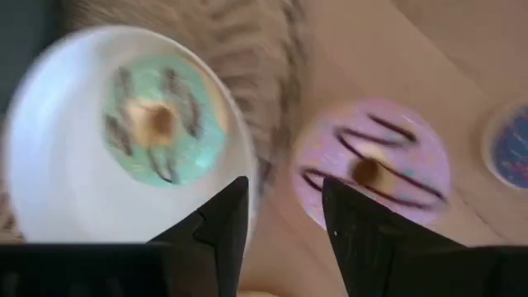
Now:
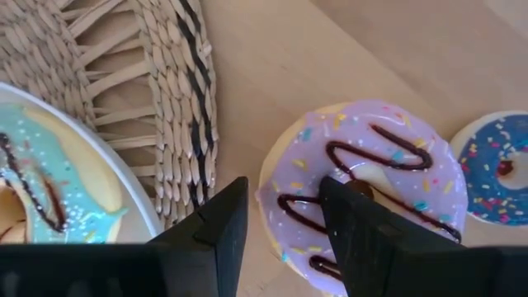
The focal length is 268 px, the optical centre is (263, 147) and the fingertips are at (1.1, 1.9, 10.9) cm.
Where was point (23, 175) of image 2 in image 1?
[181, 97]
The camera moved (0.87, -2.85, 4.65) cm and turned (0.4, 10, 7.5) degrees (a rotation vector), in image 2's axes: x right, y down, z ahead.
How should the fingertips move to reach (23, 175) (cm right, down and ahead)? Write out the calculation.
Match in image 1: (181, 97)
Lens distortion: small
Without the rotation = (181, 97) rotated by (-0.4, -10, -7.5) degrees = (120, 110)
Disparity in x = 120 - 23 = 97 px
Pixels from centre = 120 - 263 = -143 px
Depth = (focal length × move right - pixels from centre × move ahead) / disparity = (268 × 0.87 - (-143) × 4.65) / 97 = (233.16 - (-664.95)) / 97 = 898.11 / 97 = 9.3 cm
Right of the camera = (x - centre x) × depth / focal length = (23 - 263) × 9.3 / 268 = -8.3 cm
Down from the camera = (y - centre y) × depth / focal length = (175 - 147) × 9.3 / 268 = 1.0 cm
Offset = (right, down, depth) - fingertips = (-8.3, 1.0, 9.3) - (1.1, 1.9, 10.9) = (-9.4, -0.9, -1.6) cm
Between the fingers? no
